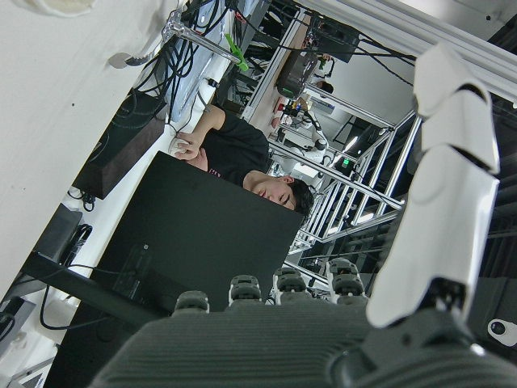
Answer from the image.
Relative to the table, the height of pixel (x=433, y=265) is 12 in.
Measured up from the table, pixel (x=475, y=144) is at 12 in.
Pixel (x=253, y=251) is 11 in above the table.
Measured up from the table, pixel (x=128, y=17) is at 0 in.
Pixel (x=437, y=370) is 12 in above the table.
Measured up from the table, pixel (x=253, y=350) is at 11 in.
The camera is 10 in above the table.
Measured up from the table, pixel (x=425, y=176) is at 12 in.
